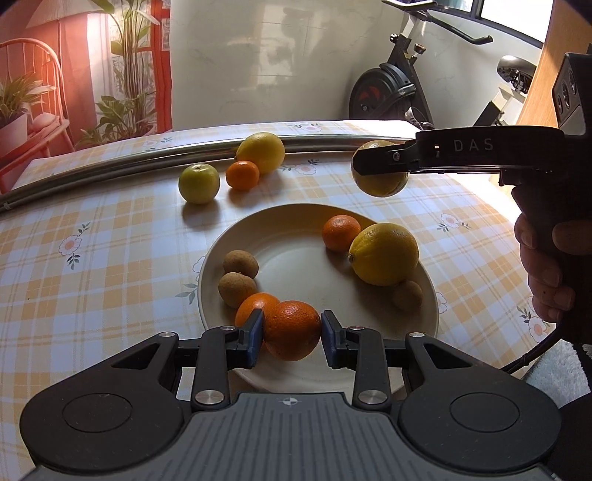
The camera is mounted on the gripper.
Relative to the camera, the spot at (500, 266) sits at a depth of 29.0 cm.
Out of the spot at (400, 262) and the spot at (400, 64), closest to the camera is the spot at (400, 262).
In this image, the depth of the spot at (363, 99) is roughly 130.4 cm.
